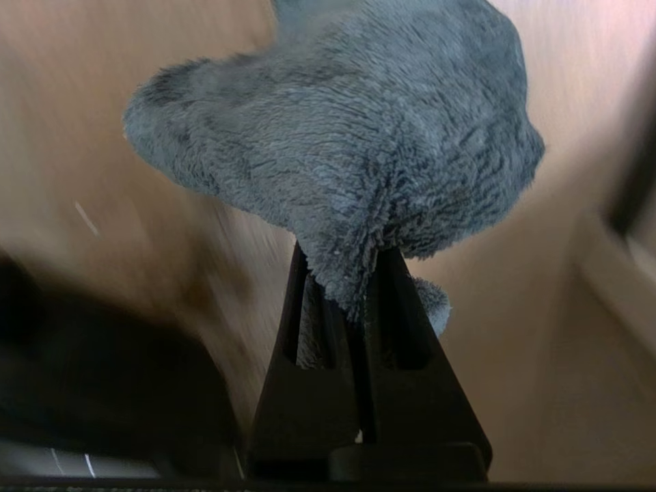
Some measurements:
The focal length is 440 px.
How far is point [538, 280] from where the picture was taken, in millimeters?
594

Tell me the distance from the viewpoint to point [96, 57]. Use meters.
0.371

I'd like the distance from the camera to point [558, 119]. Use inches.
18.4

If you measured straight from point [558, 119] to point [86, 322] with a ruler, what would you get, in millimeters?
555

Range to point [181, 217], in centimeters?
46.9

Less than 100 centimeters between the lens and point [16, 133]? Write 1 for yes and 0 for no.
1

